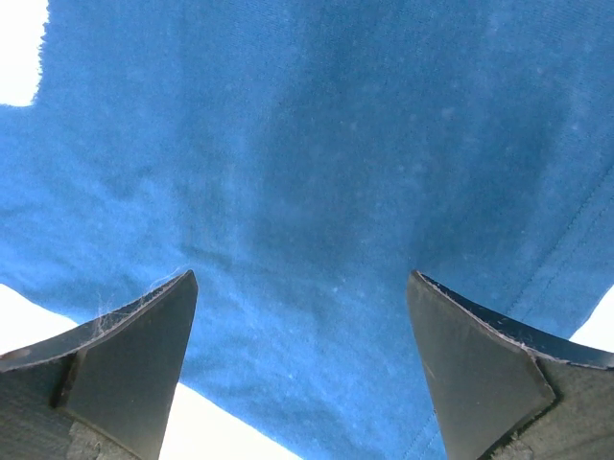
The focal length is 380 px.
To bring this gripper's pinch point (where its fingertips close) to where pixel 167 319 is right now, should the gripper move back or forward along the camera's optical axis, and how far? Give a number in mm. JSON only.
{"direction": "back", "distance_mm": 30}

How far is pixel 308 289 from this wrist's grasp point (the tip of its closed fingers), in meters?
0.029

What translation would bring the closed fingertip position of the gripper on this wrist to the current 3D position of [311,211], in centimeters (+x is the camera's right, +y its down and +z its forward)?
(0.5, -2.9, 1.5)

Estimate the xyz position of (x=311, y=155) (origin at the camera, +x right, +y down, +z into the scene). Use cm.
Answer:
(0.3, -3.1, 15.6)

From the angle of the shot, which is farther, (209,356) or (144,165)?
(209,356)

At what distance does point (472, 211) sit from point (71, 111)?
19.0 centimetres

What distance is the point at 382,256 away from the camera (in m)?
0.161

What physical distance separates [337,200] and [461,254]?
0.181ft

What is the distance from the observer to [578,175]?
131 mm

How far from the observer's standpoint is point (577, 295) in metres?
0.144

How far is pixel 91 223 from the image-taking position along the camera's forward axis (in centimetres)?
20.0

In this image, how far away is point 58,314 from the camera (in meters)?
0.234

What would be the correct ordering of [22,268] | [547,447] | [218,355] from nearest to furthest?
1. [547,447]
2. [218,355]
3. [22,268]

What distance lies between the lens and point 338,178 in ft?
0.512

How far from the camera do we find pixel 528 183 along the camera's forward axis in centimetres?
13.6

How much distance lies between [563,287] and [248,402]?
0.542 feet

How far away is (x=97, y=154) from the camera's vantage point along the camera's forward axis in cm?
18.5

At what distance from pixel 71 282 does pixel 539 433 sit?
23.5 cm

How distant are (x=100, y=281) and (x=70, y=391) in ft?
0.518

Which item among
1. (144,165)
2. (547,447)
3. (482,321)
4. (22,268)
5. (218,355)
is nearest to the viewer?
(547,447)

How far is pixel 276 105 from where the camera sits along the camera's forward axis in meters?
0.154

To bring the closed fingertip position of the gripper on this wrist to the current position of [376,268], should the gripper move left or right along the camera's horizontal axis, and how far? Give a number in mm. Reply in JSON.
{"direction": "right", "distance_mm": 33}

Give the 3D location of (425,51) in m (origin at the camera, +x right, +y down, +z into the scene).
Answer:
(0.043, -0.064, 0.133)

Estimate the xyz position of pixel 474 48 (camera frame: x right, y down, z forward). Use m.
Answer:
(0.058, -0.063, 0.128)

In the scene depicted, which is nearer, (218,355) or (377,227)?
(377,227)

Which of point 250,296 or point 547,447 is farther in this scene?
point 250,296

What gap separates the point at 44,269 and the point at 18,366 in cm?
19.3
